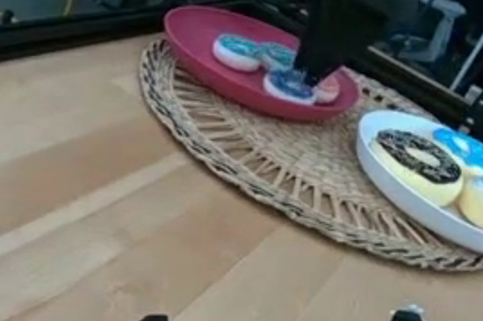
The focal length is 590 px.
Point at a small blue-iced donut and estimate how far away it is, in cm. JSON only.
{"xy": [235, 49], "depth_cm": 55.9}
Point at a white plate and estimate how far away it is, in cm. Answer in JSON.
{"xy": [444, 220], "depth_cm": 43.6}
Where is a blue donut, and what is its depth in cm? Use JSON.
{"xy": [473, 152], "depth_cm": 53.5}
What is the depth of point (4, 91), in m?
0.402
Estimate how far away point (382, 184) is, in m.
0.461
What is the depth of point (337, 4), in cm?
46.9
